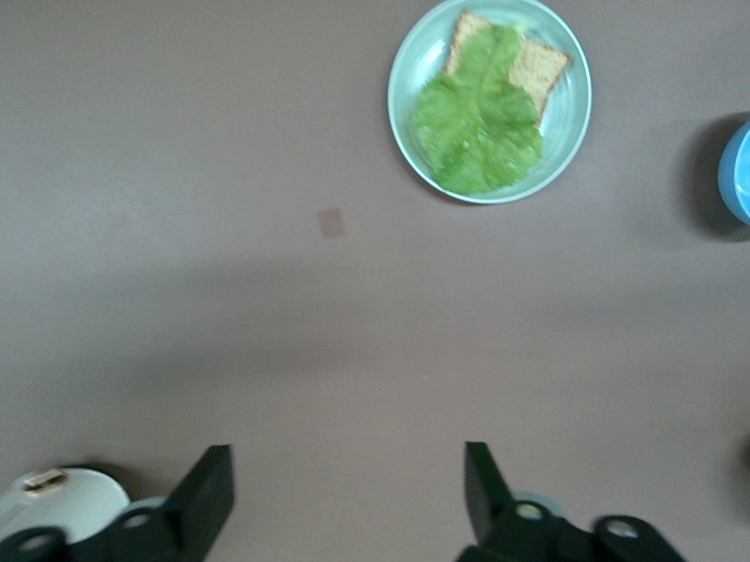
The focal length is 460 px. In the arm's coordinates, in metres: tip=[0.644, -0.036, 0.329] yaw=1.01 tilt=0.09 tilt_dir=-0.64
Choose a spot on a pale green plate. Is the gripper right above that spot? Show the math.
Pale green plate: at (573, 128)
Spot straight below the gripper: (371, 289)
Gap right in the picture ≈ 0.209 m
Gap up in the picture ≈ 0.163 m
Picture right, in the arm's axes = (cos(yaw), sin(yaw)) = (cos(1.01), sin(1.01)) = (0.532, 0.847)
Picture up, in the arm's axes = (-sin(yaw), cos(yaw)) = (-0.847, 0.532)
Move = gap right × picture right + gap up × picture up = 0.209 × (0.532, 0.847) + 0.163 × (-0.847, 0.532) = (-0.027, 0.264) m
Target = tip + move = (0.644, -0.036) + (-0.027, 0.264) = (0.617, 0.228) m
Length of the move = √((-0.027)² + 0.264²) = 0.265 m
Lined up (within 0.02 m)? 0.265 ≥ 0.02, so no
